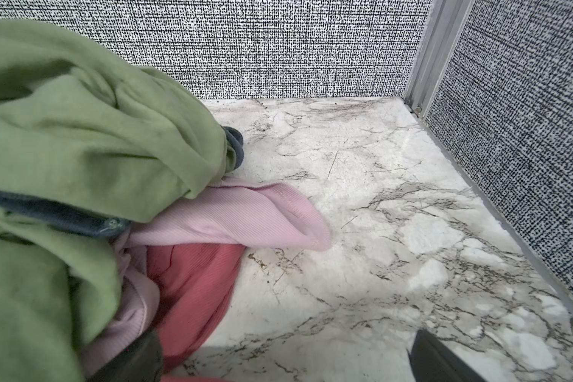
<question>Does dragging the rose-red cloth at (194, 280) leftward take it away from the middle of the image?</question>
<answer>Yes.</answer>
<question>Which image direction, right or left, takes a centred tool toward the rose-red cloth at (194, 280)?</question>
<answer>Left.</answer>
<question>Is the strip of image to the left of the olive green cloth at (60, 124) wider than the strip to its right?</question>
<answer>No.</answer>
